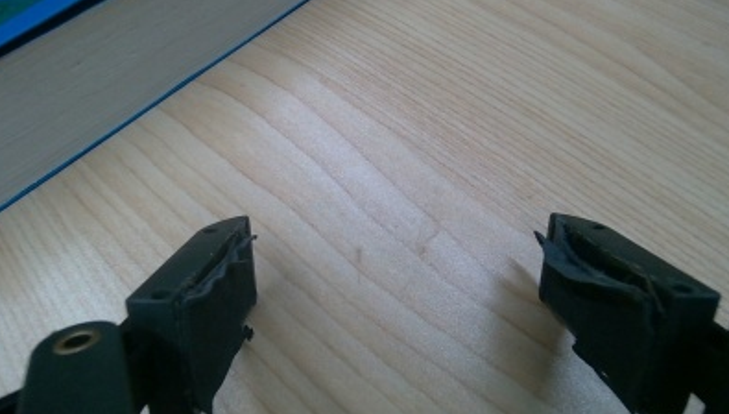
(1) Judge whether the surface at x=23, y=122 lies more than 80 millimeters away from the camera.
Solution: Yes.
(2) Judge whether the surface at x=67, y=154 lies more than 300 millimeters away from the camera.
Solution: No.
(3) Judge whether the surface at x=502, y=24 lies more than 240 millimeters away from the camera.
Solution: No.
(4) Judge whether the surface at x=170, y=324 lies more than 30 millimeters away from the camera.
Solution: Yes.
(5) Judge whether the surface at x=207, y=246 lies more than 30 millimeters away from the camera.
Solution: Yes.
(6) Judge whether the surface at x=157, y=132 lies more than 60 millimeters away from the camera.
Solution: Yes.
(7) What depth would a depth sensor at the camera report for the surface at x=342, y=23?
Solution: 158 millimeters.
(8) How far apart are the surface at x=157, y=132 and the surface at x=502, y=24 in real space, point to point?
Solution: 133 millimeters.
